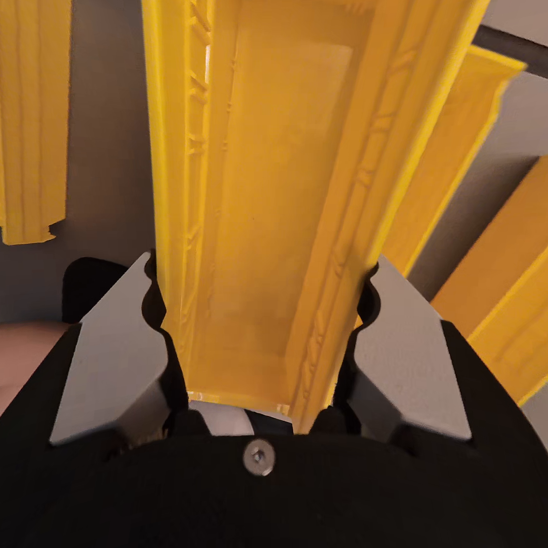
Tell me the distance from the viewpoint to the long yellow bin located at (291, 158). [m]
0.185 meters from the camera.

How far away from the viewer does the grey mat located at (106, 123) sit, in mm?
About 329 millimeters.

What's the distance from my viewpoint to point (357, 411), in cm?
Point (357, 411) sits about 7.4 centimeters away.

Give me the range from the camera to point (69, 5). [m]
Looks like 0.280 meters.

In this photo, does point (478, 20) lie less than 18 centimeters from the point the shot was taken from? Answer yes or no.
Yes

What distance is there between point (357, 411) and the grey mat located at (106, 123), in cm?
Estimated: 41.2 centimeters.

